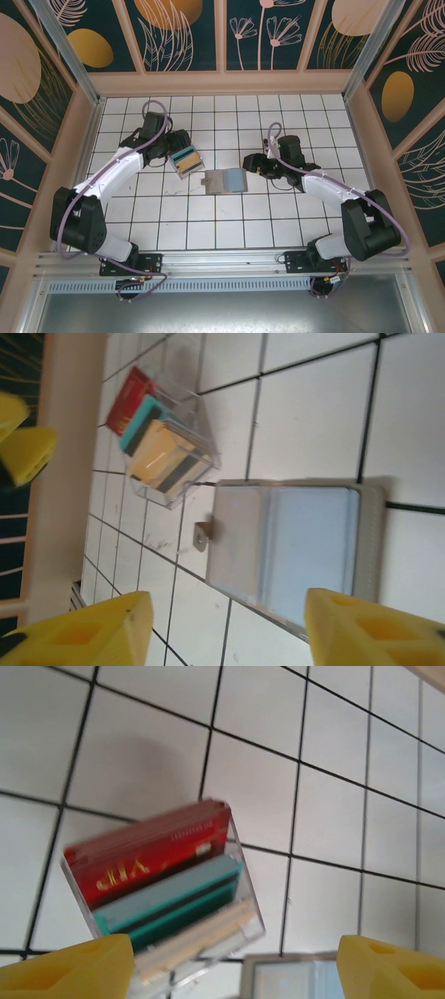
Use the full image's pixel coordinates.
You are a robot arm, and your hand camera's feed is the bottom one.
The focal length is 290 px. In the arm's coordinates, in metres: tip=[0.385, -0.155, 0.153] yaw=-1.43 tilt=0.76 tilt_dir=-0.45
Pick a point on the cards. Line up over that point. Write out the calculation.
Cards: at (155, 885)
Where the gripper would land: (165, 919)
Gap right in the image: about -0.007 m
Gap up in the image: about 0.020 m
Image right, in the arm's axes = (cos(yaw), sin(yaw)) = (cos(-1.43), sin(-1.43)) = (0.140, -0.990)
Image up, in the arm's axes = (-sin(yaw), cos(yaw)) = (0.990, 0.140)
Move = gap right * image right + gap up * image up = -0.007 * (0.140, -0.990) + 0.020 * (0.990, 0.140) = (0.019, 0.010) m
Target = tip + move = (0.385, -0.155) + (0.019, 0.010) = (0.404, -0.145) m
Length of the move = sqrt(0.019^2 + 0.010^2) = 0.021 m
Lined up to begin with (within 0.02 m)? 0.021 >= 0.02, so no
